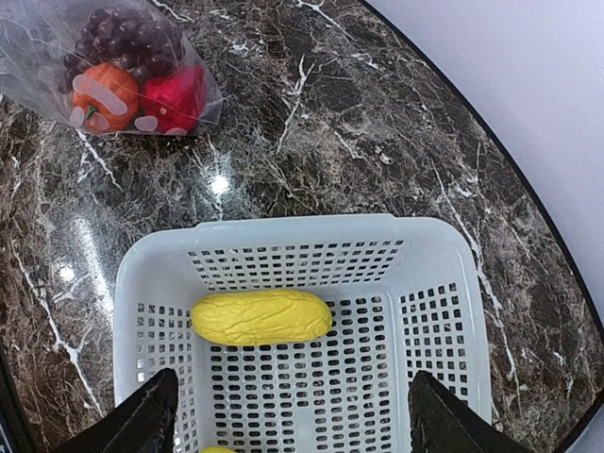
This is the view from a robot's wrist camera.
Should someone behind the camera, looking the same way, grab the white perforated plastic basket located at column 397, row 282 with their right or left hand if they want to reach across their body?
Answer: left
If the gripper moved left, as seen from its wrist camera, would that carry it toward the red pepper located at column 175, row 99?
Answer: yes
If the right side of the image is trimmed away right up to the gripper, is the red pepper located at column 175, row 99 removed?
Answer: no
